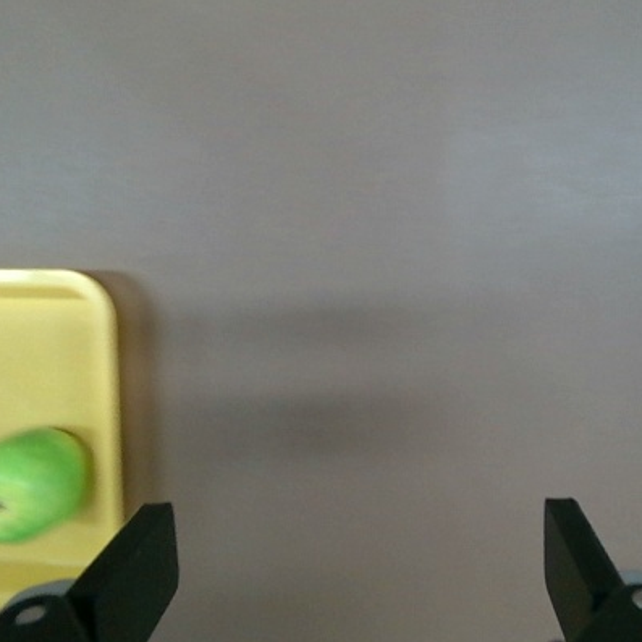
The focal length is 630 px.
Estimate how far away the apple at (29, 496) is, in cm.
44.5
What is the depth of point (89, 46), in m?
0.462
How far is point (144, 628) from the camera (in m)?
0.130
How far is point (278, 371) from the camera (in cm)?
46.5
